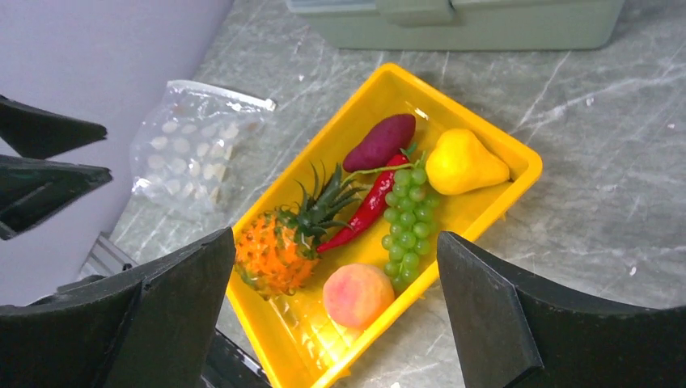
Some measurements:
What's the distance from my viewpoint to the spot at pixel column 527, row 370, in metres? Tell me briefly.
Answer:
From the lens, the spot at pixel column 527, row 370 is about 0.074 metres away.
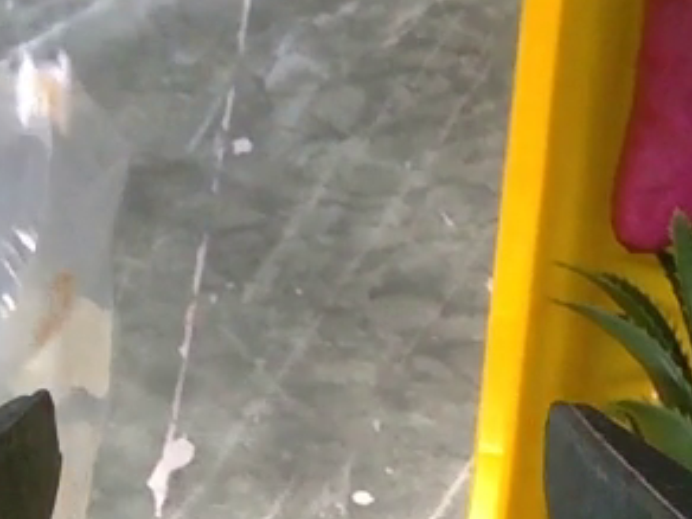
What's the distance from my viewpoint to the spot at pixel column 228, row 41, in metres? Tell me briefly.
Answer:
From the lens, the spot at pixel column 228, row 41 is about 0.402 metres away.
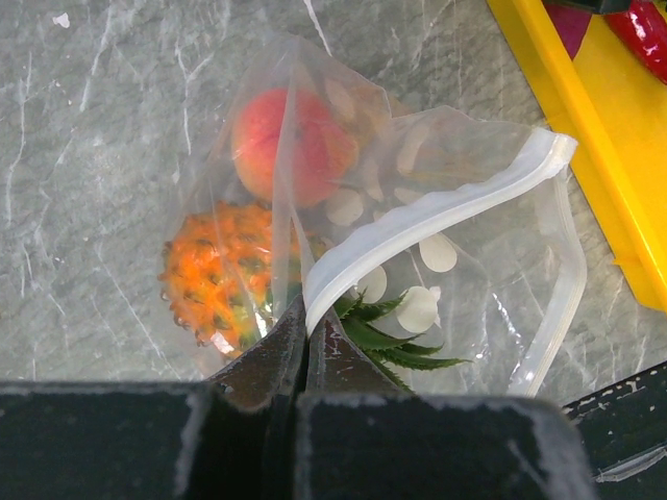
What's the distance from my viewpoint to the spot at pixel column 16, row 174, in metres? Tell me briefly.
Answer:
From the lens, the spot at pixel column 16, row 174 is about 0.340 metres away.
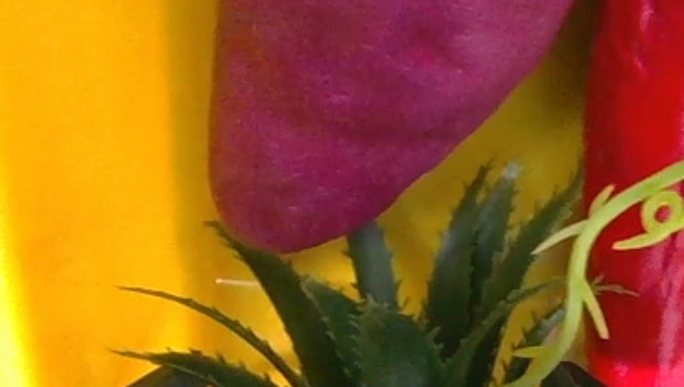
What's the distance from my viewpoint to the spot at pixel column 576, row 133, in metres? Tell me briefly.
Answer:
From the lens, the spot at pixel column 576, row 133 is about 0.150 metres away.
